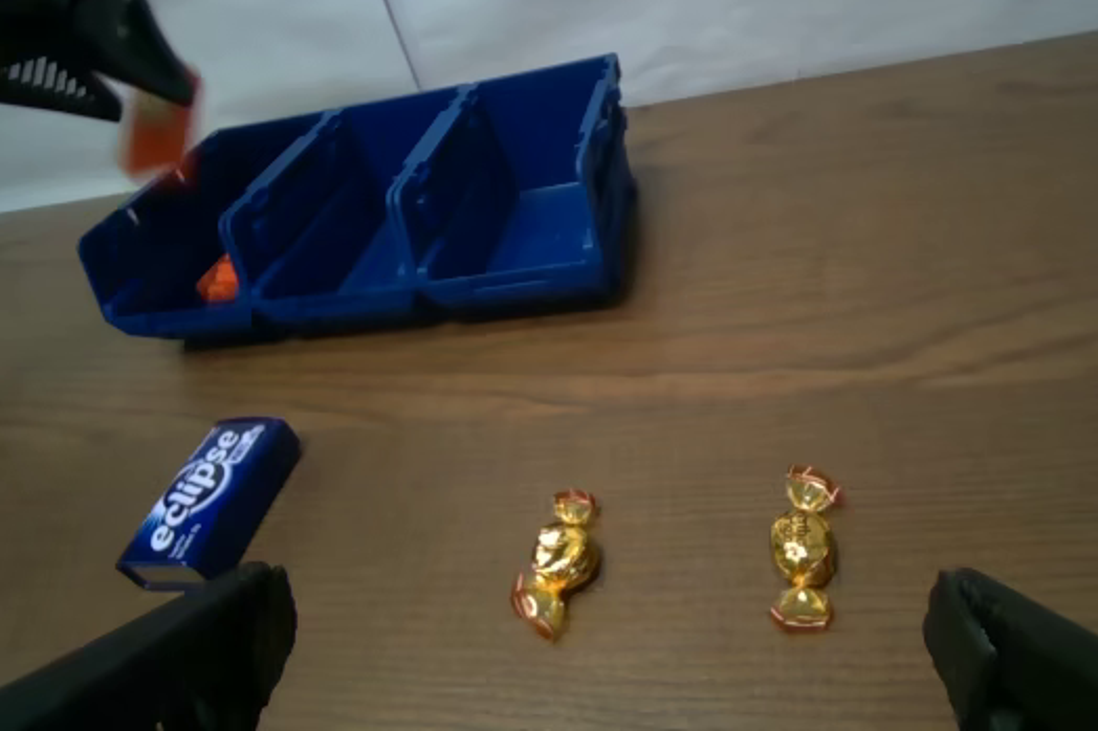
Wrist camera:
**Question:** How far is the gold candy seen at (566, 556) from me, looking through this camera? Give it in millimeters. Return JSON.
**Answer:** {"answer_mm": 242}

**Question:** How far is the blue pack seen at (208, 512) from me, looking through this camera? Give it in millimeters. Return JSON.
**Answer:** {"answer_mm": 280}

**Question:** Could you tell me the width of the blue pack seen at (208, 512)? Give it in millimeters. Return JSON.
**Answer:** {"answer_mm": 42}

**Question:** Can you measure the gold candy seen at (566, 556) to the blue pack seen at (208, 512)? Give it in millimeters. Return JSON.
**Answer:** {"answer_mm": 155}

